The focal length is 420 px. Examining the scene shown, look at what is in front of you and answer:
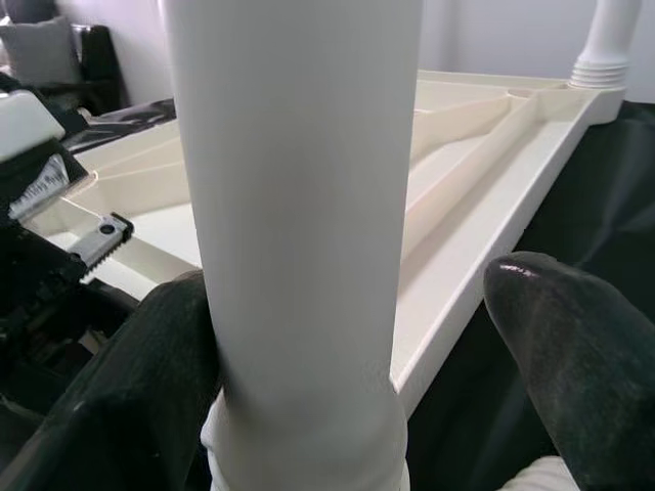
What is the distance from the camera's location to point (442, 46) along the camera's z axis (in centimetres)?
64.0

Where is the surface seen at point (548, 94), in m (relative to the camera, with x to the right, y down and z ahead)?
(0.220, -0.141, 0.406)

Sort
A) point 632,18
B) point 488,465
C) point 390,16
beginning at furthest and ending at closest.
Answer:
point 632,18
point 488,465
point 390,16

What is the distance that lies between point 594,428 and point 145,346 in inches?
2.76

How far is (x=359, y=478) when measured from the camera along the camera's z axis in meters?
0.075

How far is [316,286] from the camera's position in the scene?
63 millimetres

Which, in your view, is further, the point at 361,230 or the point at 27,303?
the point at 27,303

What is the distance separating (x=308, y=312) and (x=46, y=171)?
10.6 centimetres

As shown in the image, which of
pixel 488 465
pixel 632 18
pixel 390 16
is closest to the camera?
pixel 390 16

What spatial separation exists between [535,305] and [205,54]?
0.070 meters

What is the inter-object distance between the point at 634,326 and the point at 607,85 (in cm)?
43.7

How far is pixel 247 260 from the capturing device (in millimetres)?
63

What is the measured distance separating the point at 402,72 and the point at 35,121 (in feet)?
0.390

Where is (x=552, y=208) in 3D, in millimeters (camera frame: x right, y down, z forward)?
(163, -20, 295)

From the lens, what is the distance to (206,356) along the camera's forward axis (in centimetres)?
7.4

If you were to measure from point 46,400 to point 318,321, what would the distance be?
0.124 m

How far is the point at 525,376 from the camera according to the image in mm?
81

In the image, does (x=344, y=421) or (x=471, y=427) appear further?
(x=471, y=427)

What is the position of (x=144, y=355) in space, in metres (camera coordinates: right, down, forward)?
(-0.028, 0.018, 0.062)

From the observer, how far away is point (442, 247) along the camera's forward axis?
251 millimetres

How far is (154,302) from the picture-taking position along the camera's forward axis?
72mm

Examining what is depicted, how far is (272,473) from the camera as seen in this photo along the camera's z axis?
3.08 inches
